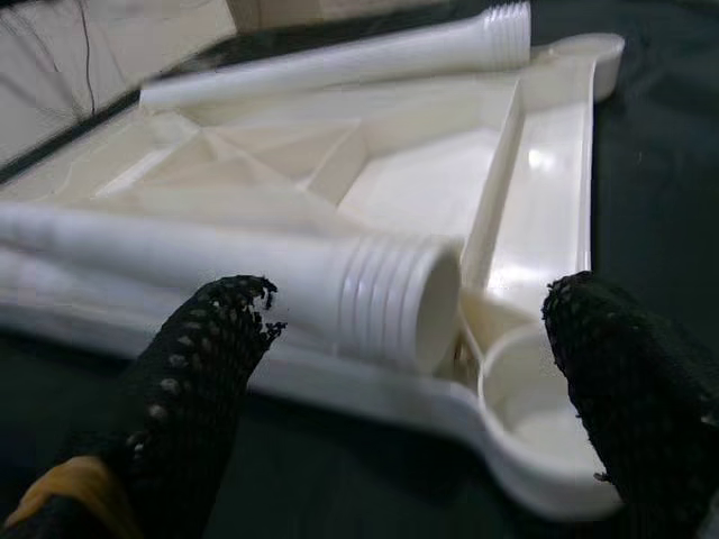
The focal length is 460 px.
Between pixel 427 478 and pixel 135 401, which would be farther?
pixel 427 478

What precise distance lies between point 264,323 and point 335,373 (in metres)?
0.072

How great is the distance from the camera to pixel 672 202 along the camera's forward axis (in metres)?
0.252

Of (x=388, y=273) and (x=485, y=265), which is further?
(x=485, y=265)

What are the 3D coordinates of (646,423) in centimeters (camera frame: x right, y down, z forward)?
(4.2, 2.3, 6.6)

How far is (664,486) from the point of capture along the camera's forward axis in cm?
6.2

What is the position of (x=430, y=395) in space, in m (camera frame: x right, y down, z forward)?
(0.023, 0.043, 0.148)

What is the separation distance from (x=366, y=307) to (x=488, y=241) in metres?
0.123

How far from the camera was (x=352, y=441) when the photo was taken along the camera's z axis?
0.176m

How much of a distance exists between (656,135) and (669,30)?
0.239 metres

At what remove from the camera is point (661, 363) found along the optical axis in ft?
0.212

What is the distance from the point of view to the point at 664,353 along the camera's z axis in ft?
0.215

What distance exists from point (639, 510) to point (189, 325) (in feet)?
0.250

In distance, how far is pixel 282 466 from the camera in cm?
17.5

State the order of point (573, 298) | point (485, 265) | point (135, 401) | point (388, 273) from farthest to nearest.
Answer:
1. point (485, 265)
2. point (388, 273)
3. point (573, 298)
4. point (135, 401)

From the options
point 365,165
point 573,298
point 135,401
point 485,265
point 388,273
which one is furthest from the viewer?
point 365,165

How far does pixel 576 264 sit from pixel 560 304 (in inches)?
5.20

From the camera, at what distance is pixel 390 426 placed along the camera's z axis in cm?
17.6

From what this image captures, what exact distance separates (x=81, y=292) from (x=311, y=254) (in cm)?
14.9

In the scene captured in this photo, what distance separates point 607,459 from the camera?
0.078m

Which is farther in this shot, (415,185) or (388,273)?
(415,185)

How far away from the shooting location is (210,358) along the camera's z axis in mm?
73

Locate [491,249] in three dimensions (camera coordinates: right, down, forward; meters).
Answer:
(0.068, -0.008, 0.232)
